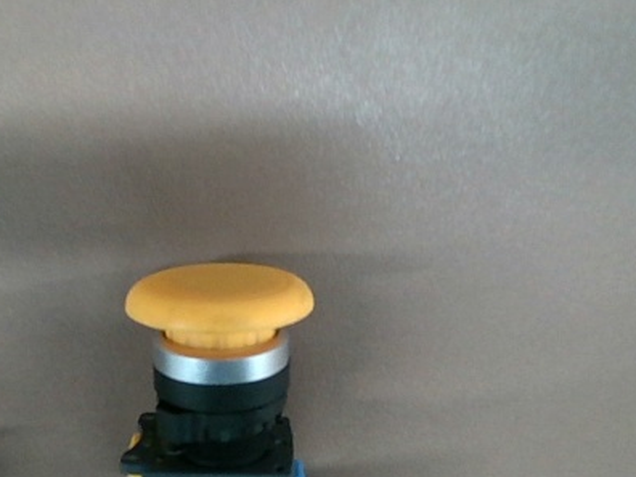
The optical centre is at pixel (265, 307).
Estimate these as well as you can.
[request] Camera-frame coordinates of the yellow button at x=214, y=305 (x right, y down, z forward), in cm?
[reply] (-1.1, 0.0, 13.2)
